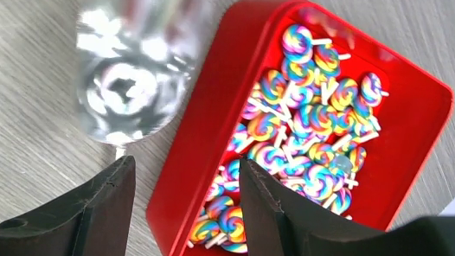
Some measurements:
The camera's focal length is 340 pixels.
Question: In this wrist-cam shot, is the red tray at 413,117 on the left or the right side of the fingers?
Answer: Right for the red tray at 413,117.

